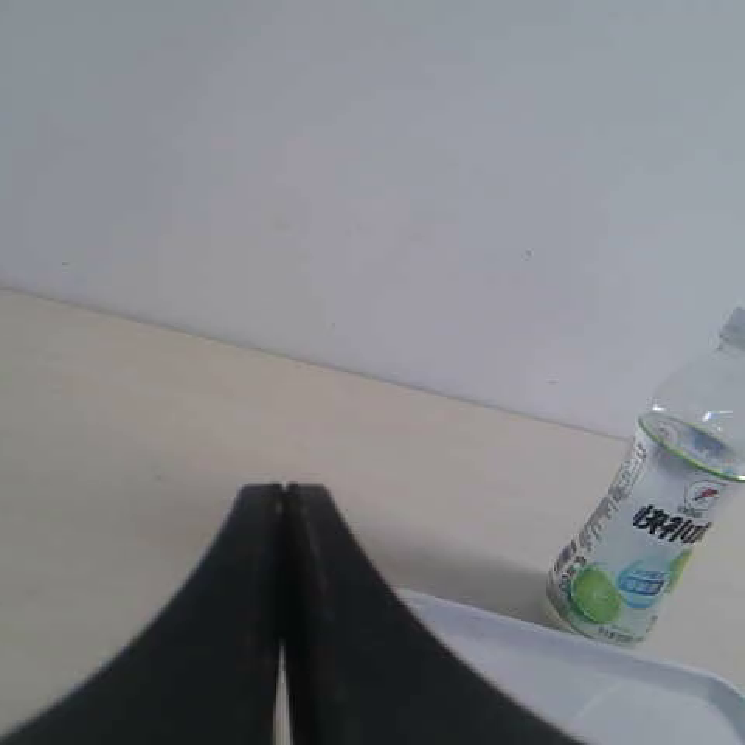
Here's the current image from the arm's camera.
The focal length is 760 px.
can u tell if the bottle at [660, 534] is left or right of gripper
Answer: Right
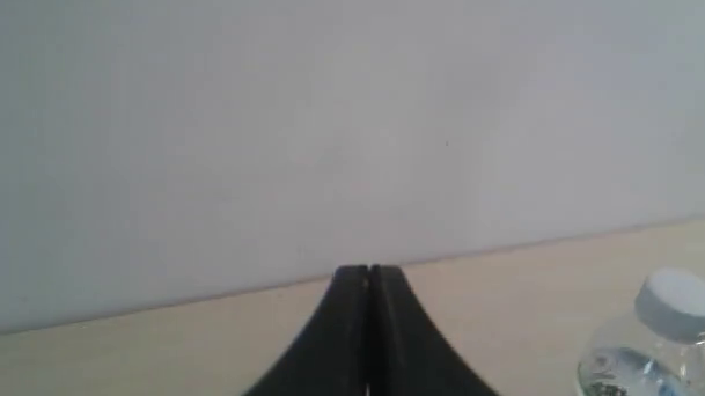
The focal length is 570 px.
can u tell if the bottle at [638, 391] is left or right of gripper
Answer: Right
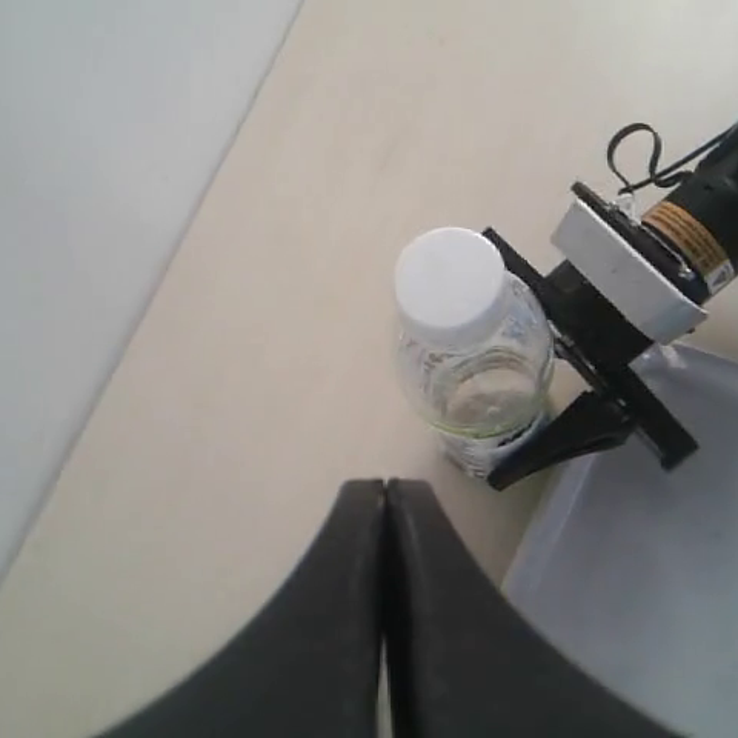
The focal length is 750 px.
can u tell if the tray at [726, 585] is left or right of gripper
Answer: Right
